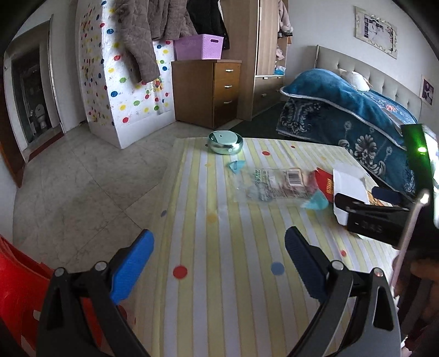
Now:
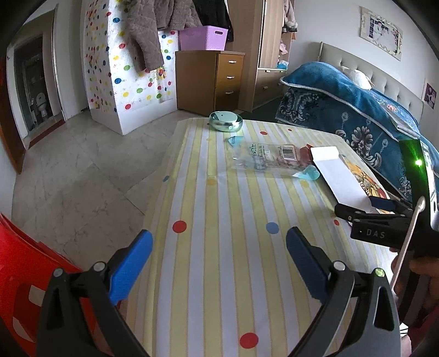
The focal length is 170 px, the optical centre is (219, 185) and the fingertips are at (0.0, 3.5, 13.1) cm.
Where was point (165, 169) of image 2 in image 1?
[163, 199]
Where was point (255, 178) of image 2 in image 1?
[259, 213]
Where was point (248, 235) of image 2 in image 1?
[252, 279]
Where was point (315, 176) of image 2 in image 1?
[323, 204]
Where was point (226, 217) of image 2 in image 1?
[229, 262]
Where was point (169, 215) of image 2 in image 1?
[169, 256]
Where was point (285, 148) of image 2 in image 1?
[291, 172]
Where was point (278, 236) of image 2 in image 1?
[283, 277]
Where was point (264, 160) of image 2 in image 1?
[269, 189]
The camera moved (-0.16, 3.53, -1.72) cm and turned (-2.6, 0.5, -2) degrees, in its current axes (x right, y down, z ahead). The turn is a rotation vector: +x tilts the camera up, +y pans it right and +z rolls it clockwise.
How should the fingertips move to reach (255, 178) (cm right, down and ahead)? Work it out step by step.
In image 1: (259, 213)
Lens distortion: small
Without the rotation = (259, 213) rotated by (2.6, -0.5, 2) degrees = (256, 206)
Parallax in y = 206 − 178 = 28 px
Pixels from centre = 206 − 185 = 21 px
Depth = (focal length × move down − pixels from centre × move ahead) ÷ parallax = (170 × 3.53 − 21 × (-1.72)) ÷ 28 = (600.1 − (-36.12)) ÷ 28 = 636.22 ÷ 28 = 22.7 cm
Right of the camera = (x − centre x) × depth ÷ focal length = (255 − 219) × 22.7 ÷ 170 = 4.8 cm
Down from the camera = (y − centre y) × depth ÷ focal length = (178 − 185) × 22.7 ÷ 170 = -0.9 cm
From the fingertips = (right, down, depth) − fingertips = (4.8, -0.9, 22.7) − (0.0, 3.5, 13.1) = (4.8, -4.4, 9.6) cm
Would closing now pinch that exact spot? no
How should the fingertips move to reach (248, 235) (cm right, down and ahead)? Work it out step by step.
In image 1: (252, 279)
Lens distortion: too large to triangulate
Estimated depth ≈ 16.6 cm
Right of the camera ≈ 3.0 cm
Down from the camera ≈ 5.0 cm
From the fingertips = (right, down, depth) − fingertips = (3.0, 5.0, 16.6) − (0.0, 3.5, 13.1) = (3.0, 1.5, 3.5) cm
Would closing now pinch that exact spot? no
